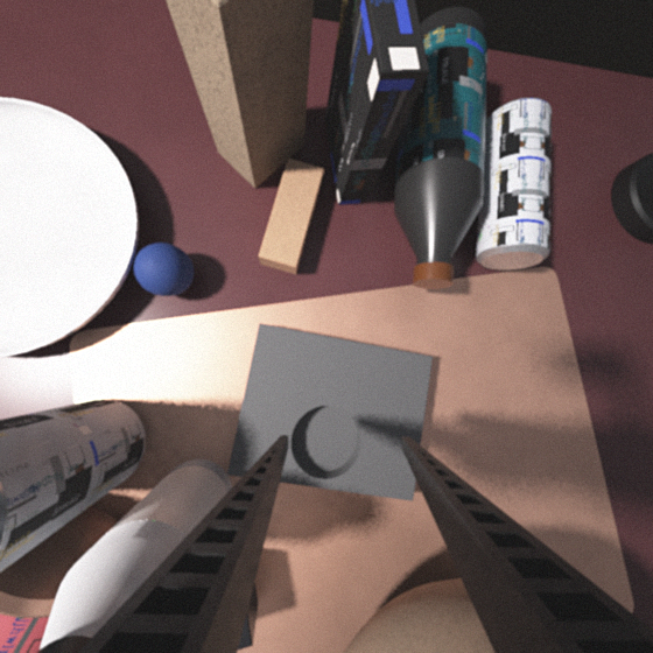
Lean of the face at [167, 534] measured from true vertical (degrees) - 0°
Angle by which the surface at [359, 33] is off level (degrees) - 90°
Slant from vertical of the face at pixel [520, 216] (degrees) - 65°
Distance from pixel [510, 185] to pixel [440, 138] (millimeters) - 74mm
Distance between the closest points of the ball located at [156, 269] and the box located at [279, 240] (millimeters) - 51mm
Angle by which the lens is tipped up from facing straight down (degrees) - 9°
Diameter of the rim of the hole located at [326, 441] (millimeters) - 55mm
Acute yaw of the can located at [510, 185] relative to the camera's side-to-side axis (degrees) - 84°
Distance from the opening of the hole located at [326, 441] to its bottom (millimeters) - 15mm
